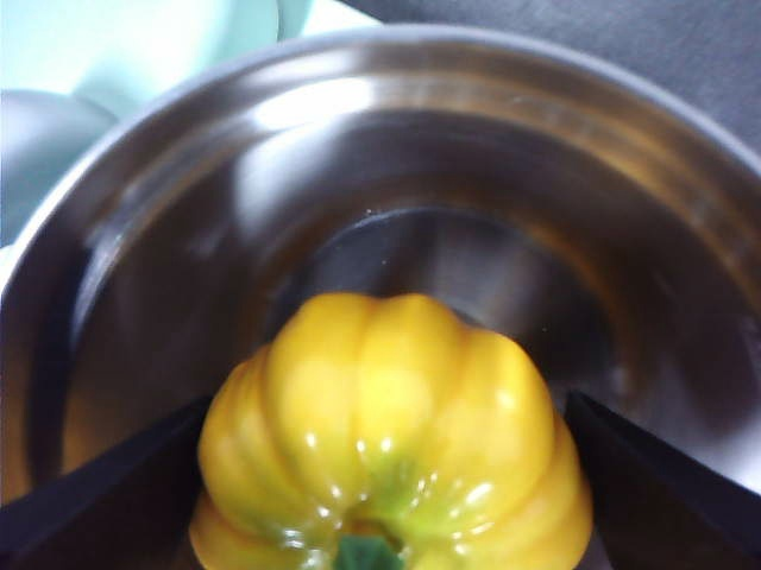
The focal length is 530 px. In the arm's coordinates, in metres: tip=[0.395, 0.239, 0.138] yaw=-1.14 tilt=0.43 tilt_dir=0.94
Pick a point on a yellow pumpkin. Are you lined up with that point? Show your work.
Yellow pumpkin: pixel (391, 441)
Spot straight below the gripper: (394, 412)
Error right in the image ≈ 0.007 m
Error up in the image ≈ 0.005 m (as if seen from straight overhead; perspective puts the point's pixel below the landing spot)
Image right, in the arm's axes = (cos(yaw), sin(yaw)) = (cos(-1.14), sin(-1.14)) = (0.418, -0.909)
Image up, in the arm's axes = (-sin(yaw), cos(yaw)) = (0.909, 0.418)
Move = error right · image right + error up · image up = 0.007 · (0.418, -0.909) + 0.005 · (0.909, 0.418) = (0.007, -0.004) m
Goal = tip + move = (0.395, 0.239) + (0.007, -0.004) = (0.402, 0.235) m
Distance to move = √(0.007² + (-0.004)²) = 0.008 m
Lined up (within 0.02 m)? 0.008 < 0.02, so yes
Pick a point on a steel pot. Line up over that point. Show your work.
Steel pot: pixel (391, 131)
Spot straight below the gripper: (394, 412)
Error right in the image ≈ -0.002 m
Error up in the image ≈ 0.066 m
Image right, in the arm's axes = (cos(yaw), sin(yaw)) = (cos(-1.14), sin(-1.14)) = (0.418, -0.909)
Image up, in the arm's axes = (-sin(yaw), cos(yaw)) = (0.909, 0.418)
Move = error right · image right + error up · image up = -0.002 · (0.418, -0.909) + 0.066 · (0.909, 0.418) = (0.059, 0.029) m
Goal = tip + move = (0.395, 0.239) + (0.059, 0.029) = (0.454, 0.268) m
Distance to move = √(0.059² + 0.029²) = 0.066 m
Already lined up (within 0.02 m)? 0.066 ≥ 0.02, so no
